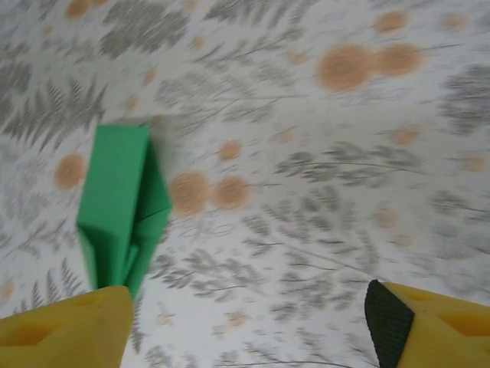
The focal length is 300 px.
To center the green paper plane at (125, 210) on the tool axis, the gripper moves 4.0in to the left and 2.1in down.
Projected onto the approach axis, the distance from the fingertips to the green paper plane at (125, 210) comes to 5.7in.
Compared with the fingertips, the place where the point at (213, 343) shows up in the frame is lower.
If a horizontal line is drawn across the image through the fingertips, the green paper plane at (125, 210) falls above it.
